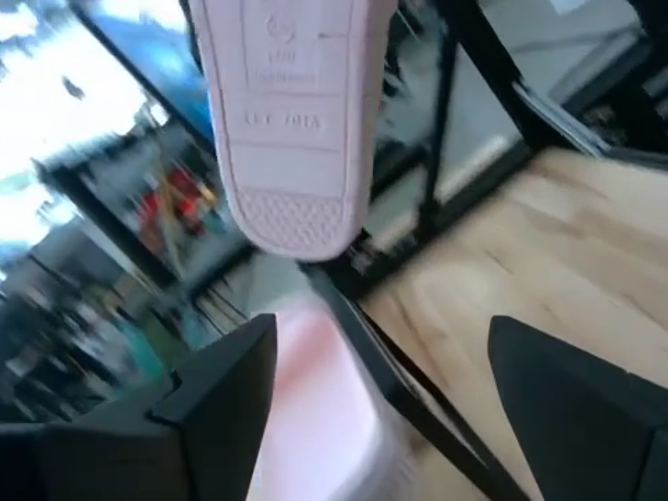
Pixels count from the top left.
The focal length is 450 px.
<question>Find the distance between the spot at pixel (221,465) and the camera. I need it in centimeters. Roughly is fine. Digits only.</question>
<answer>7</answer>
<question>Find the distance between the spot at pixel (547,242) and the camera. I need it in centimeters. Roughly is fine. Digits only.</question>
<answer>51</answer>
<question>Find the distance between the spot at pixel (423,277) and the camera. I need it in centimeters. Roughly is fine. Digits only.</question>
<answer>64</answer>
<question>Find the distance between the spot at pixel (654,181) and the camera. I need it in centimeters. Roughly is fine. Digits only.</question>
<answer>45</answer>
